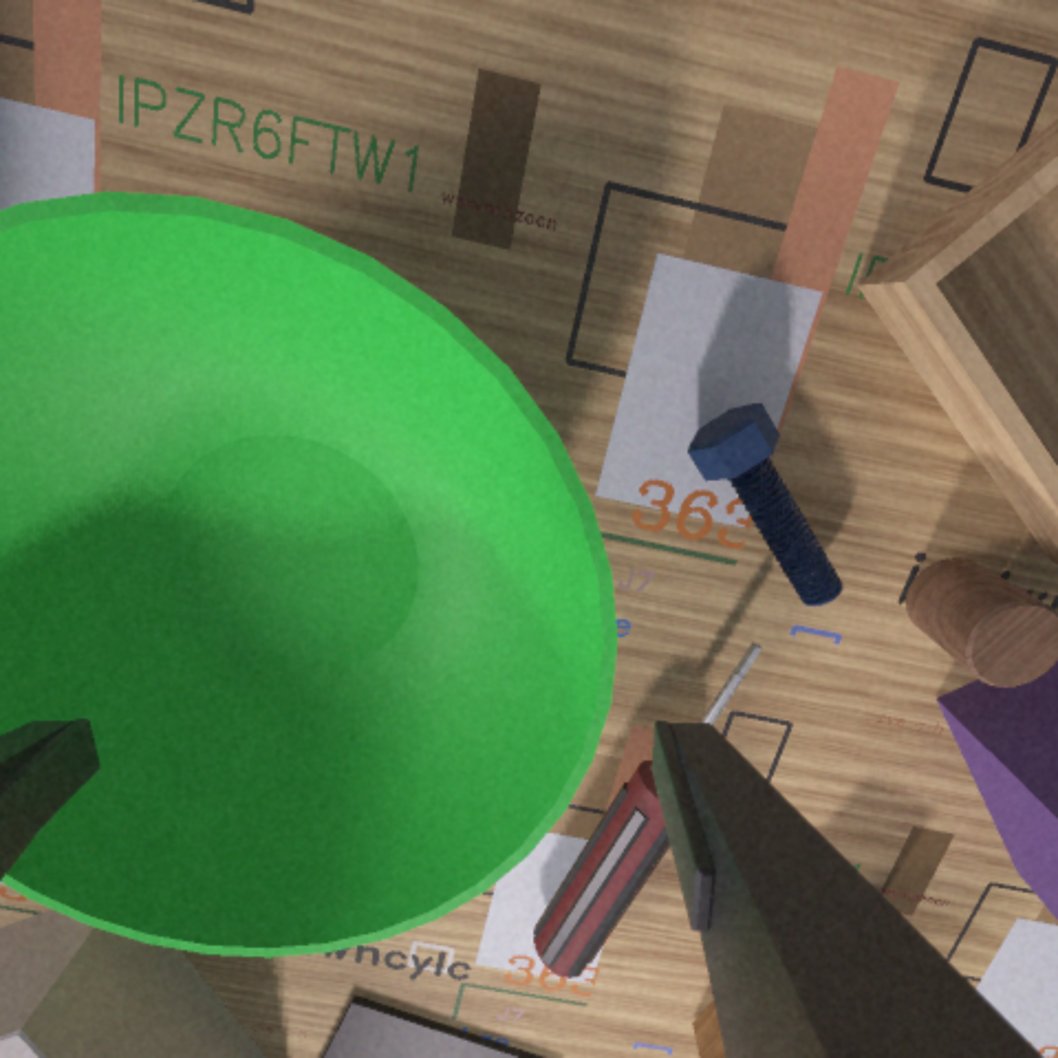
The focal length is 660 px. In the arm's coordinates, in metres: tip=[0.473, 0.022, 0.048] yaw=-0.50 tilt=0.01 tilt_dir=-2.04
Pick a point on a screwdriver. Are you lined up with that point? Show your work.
Screwdriver: at (613, 862)
Going straight down, the gripper lands at: (447, 550)
Error right in the picture ≈ 0.048 m
Error up in the picture ≈ -0.094 m
Picture right, in the arm's axes = (cos(yaw), sin(yaw)) = (cos(-0.50), sin(-0.50)) = (0.878, -0.479)
Picture up, in the arm's axes = (-sin(yaw), cos(yaw)) = (0.479, 0.878)
Move = error right × picture right + error up × picture up = 0.048 × (0.878, -0.479) + (-0.094) × (0.479, 0.878) = (-0.003, -0.106) m
Target = tip + move = (0.473, 0.022) + (-0.003, -0.106) = (0.470, -0.084) m
Distance to move = √((-0.003)² + (-0.106)²) = 0.106 m
Lined up (within 0.02 m)? 0.106 ≥ 0.02, so no
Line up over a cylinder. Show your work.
Cylinder: at (986, 622)
Going straight down, the gripper lands at: (447, 550)
Error right in the picture ≈ 0.134 m
Error up in the picture ≈ -0.009 m
Picture right, in the arm's axes = (cos(yaw), sin(yaw)) = (cos(-0.50), sin(-0.50)) = (0.878, -0.479)
Picture up, in the arm's axes = (-sin(yaw), cos(yaw)) = (0.479, 0.878)
Move = error right × picture right + error up × picture up = 0.134 × (0.878, -0.479) + (-0.009) × (0.479, 0.878) = (0.113, -0.072) m
Target = tip + move = (0.473, 0.022) + (0.113, -0.072) = (0.586, -0.050) m
Distance to move = √(0.113² + (-0.072)²) = 0.134 m
Lined up before moving (within 0.02 m)? 0.134 ≥ 0.02, so no
